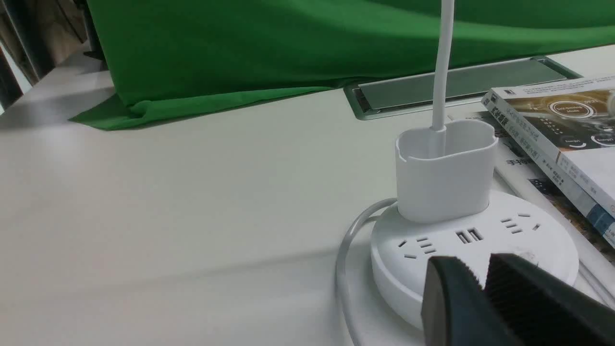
Question: Say which is nearer to the lens: the spot at pixel (222, 70) or the spot at pixel (175, 179).
Answer: The spot at pixel (175, 179)

Question: Say the depth of the spot at pixel (19, 129). Use centimeters.
Answer: 66.5 cm

Question: Between the spot at pixel (367, 298) and the spot at pixel (97, 257), how far is it (centimeters)?
Answer: 24.4 cm

Question: Using depth, how far is the spot at pixel (19, 129) from the spot at pixel (411, 284) (centimeters)?
Answer: 65.4 cm

Question: Estimate the distance from the camera to the spot at pixel (411, 284). Use centimeters.
Answer: 27.9 cm

Question: What is the Euclidean distance between the spot at pixel (333, 272) and the spot at pixel (222, 70) (centimeters)?
Answer: 39.2 cm

Question: Does the gap between the lens and the spot at pixel (333, 272) exceed 80 cm? (yes/no)
Answer: No

